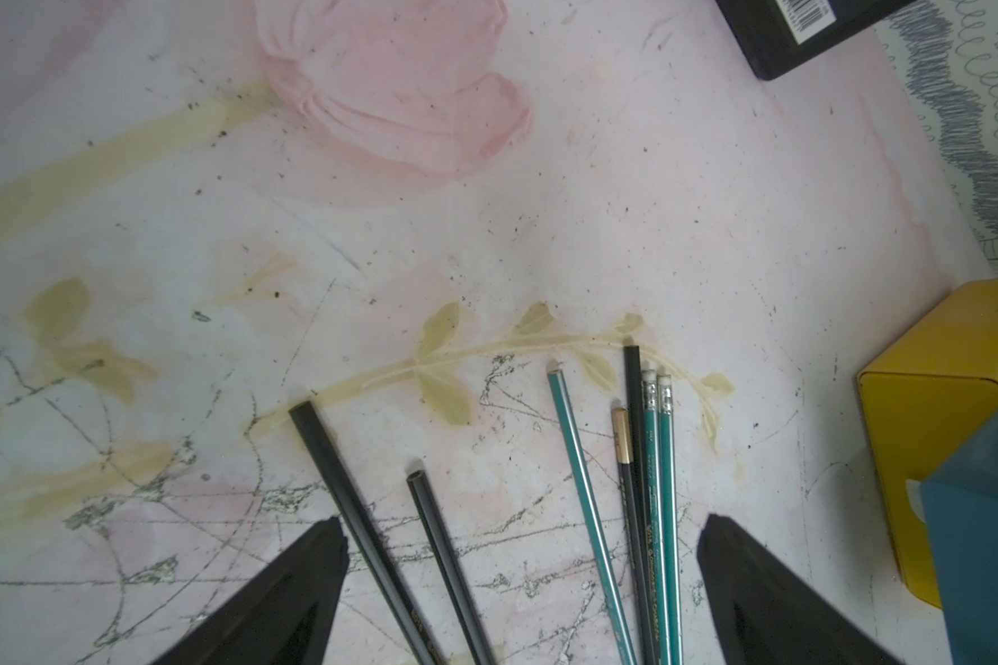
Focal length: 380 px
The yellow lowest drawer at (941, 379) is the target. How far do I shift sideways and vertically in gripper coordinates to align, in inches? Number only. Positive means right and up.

10.6, -1.9

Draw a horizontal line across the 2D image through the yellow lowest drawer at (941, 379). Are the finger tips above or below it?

below

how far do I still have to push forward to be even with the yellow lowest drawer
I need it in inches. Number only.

5.5

